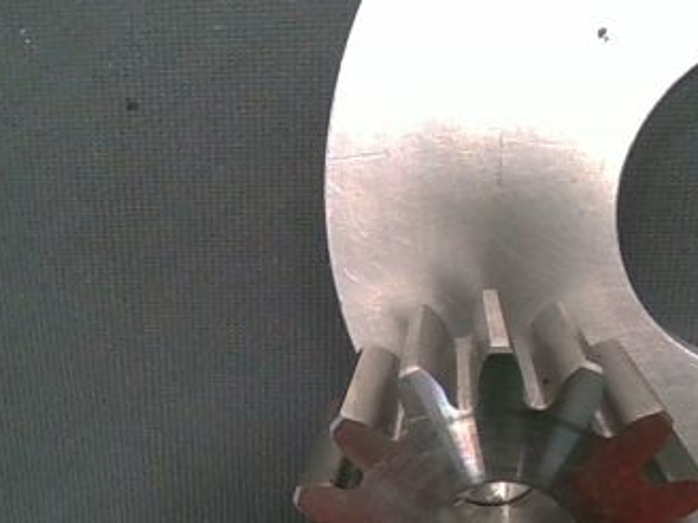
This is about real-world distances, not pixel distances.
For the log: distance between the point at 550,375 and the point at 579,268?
Approximately 0.045 m.
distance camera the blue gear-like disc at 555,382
No blue gear-like disc visible.
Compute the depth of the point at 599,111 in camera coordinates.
Approximately 0.115 m.
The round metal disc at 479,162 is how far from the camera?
Approximately 0.118 m.
